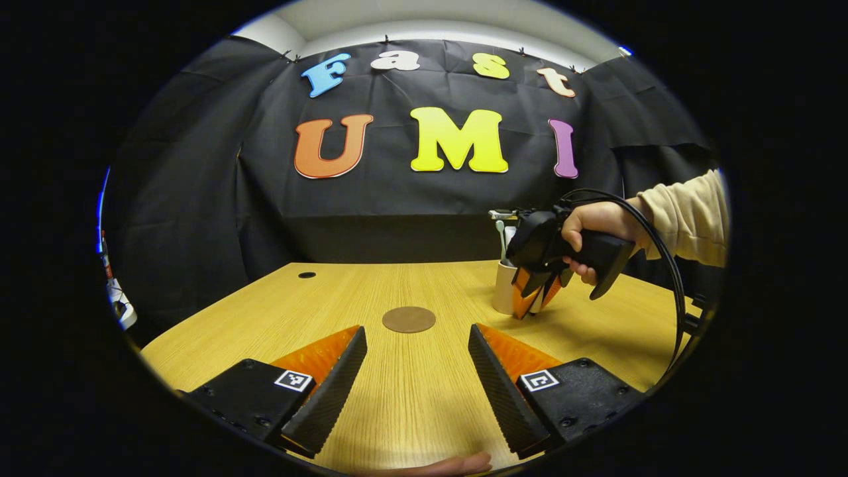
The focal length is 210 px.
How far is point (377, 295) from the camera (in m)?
0.439
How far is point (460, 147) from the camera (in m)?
0.652
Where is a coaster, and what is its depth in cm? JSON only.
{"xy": [409, 319], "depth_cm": 33.5}
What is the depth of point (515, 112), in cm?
64.4
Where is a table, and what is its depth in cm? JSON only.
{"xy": [331, 298], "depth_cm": 40.6}
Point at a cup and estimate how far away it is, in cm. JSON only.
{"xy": [503, 291], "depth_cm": 33.3}
